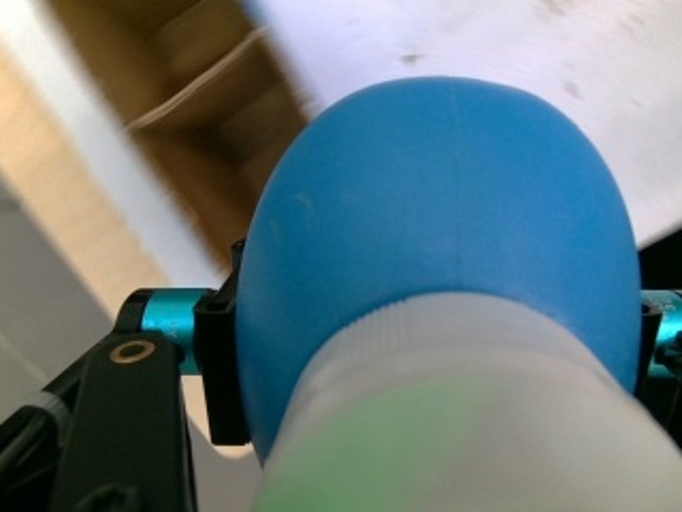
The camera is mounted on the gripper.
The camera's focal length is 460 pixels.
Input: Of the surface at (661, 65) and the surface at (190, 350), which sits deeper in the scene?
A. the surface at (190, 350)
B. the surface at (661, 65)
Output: B
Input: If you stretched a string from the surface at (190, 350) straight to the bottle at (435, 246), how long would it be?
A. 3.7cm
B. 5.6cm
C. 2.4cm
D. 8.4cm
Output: B
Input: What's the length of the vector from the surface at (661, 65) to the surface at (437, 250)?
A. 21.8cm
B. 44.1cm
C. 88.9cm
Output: B
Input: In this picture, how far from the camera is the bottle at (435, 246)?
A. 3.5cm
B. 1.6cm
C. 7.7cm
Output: C
